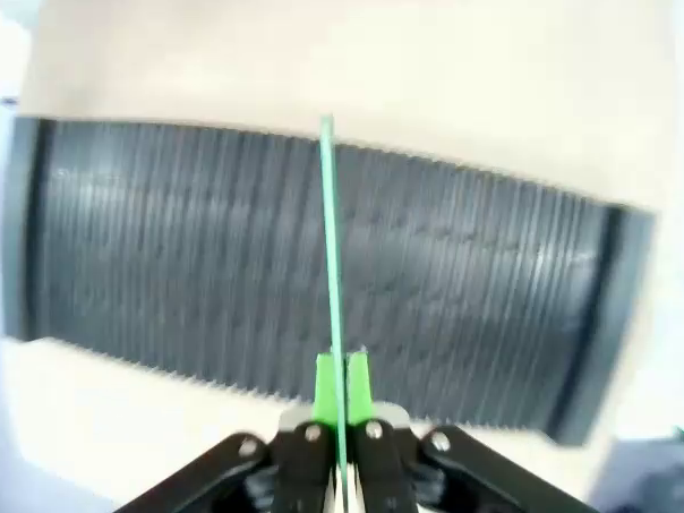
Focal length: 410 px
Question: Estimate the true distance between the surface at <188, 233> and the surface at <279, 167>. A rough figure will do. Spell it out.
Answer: Eight centimetres.

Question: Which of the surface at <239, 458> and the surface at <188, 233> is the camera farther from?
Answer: The surface at <188, 233>.

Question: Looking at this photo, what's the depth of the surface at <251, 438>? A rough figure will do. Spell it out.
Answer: Ten centimetres.

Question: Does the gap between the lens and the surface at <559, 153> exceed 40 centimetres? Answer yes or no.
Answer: No.

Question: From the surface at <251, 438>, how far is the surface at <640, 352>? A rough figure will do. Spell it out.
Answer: Thirty-four centimetres.

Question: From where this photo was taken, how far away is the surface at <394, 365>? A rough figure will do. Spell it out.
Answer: Twenty-seven centimetres.

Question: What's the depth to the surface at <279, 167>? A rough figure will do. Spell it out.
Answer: Twenty-six centimetres.

